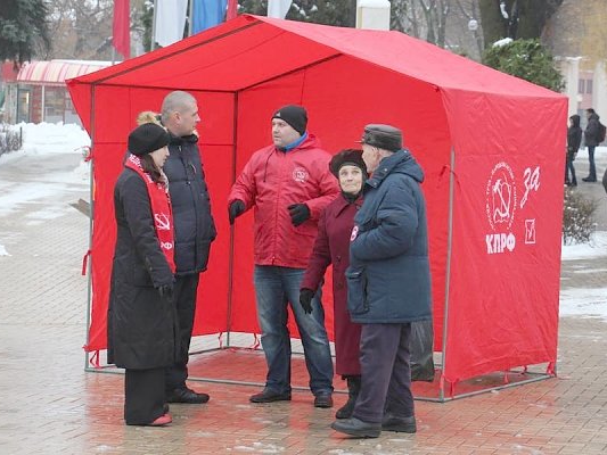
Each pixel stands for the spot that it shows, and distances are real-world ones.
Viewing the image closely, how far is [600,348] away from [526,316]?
2285 mm

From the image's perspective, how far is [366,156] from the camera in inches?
304

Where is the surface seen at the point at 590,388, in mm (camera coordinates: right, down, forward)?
(1962, 1102, 9659)

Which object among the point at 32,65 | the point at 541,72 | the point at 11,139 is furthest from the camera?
the point at 32,65

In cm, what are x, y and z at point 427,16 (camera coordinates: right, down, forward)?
(471, -801, 5359)

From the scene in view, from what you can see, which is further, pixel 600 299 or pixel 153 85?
pixel 600 299

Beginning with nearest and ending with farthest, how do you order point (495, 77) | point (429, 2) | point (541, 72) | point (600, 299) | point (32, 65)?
1. point (495, 77)
2. point (600, 299)
3. point (541, 72)
4. point (429, 2)
5. point (32, 65)

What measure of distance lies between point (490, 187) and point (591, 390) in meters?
1.65

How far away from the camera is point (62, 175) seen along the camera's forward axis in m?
33.9

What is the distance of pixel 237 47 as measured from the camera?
9.22 meters

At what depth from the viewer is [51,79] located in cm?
6339

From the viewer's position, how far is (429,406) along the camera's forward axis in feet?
28.9

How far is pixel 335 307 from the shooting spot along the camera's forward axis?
26.1ft

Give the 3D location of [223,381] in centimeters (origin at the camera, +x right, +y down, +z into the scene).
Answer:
(-54, 104, 956)

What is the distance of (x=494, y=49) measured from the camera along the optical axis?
69.1ft

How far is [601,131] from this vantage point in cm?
3760

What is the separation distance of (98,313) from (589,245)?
39.6 feet

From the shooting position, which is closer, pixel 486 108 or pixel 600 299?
pixel 486 108

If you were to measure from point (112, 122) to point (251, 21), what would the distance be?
1.68 meters

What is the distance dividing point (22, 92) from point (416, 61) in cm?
5674

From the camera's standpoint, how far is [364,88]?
34.0ft

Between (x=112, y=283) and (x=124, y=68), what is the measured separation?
1.79 metres

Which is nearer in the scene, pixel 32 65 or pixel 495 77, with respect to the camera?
pixel 495 77
